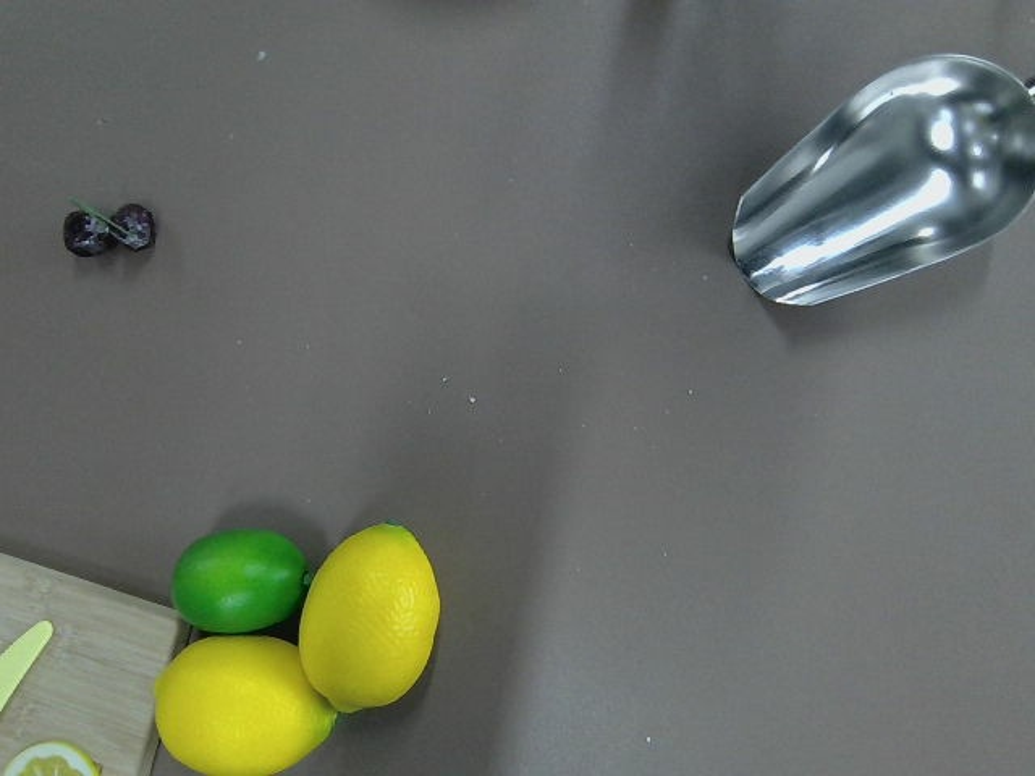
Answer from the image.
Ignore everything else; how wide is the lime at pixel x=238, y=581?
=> 6.5 cm
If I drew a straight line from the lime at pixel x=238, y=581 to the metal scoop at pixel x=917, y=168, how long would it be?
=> 39.9 cm
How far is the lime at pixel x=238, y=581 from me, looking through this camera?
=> 37.3 cm
